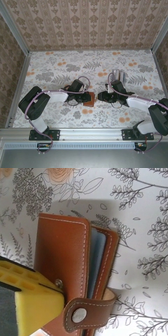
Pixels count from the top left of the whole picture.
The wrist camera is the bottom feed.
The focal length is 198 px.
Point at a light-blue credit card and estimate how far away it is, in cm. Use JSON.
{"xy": [97, 260], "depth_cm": 13.8}
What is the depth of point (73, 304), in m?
0.12
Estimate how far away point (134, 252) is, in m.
0.13
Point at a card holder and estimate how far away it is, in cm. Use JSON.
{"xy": [63, 268], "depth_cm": 15.0}
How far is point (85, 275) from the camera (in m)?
0.13
